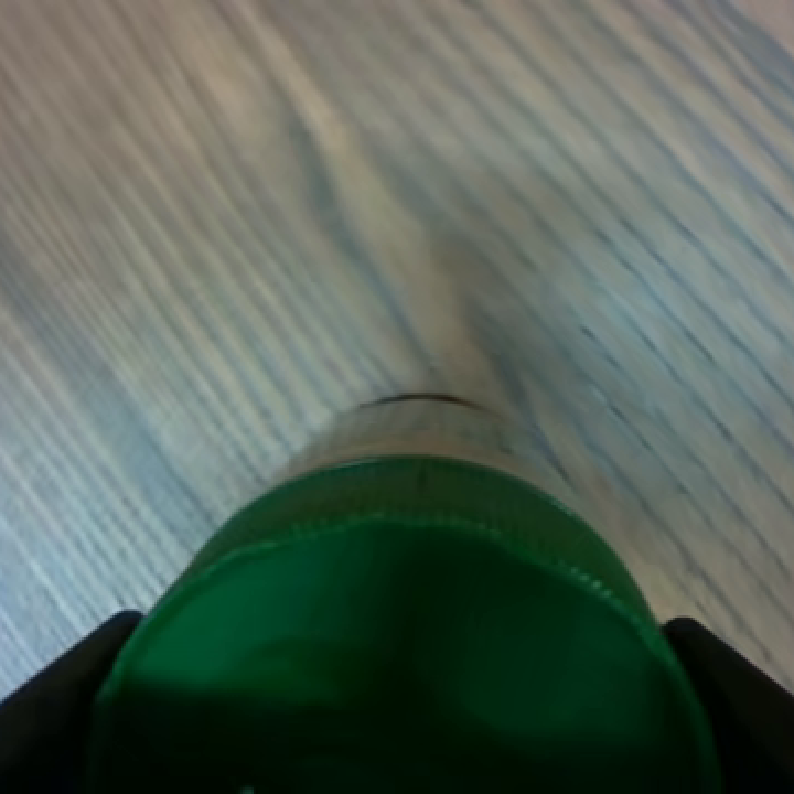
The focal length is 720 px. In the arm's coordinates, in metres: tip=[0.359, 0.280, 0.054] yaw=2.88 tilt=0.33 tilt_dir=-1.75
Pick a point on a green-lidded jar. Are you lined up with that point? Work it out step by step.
Green-lidded jar: pixel (398, 640)
Going straight down, the gripper lands at: (422, 657)
Offset right in the picture ~ -0.002 m
Offset up in the picture ~ 0.013 m
Picture right, in the arm's axes = (cos(yaw), sin(yaw)) = (cos(2.88), sin(2.88)) = (-0.966, 0.259)
Picture up, in the arm's axes = (-sin(yaw), cos(yaw)) = (-0.259, -0.966)
Move = offset right * picture right + offset up * picture up = -0.002 * (-0.966, 0.259) + 0.013 * (-0.259, -0.966) = (-0.001, -0.013) m
Goal = tip + move = (0.359, 0.280) + (-0.001, -0.013) = (0.358, 0.267) m
Length of the move = sqrt((-0.001)**2 + (-0.013)**2) = 0.013 m
Lined up (within 0.02 m)? 0.013 < 0.02, so yes
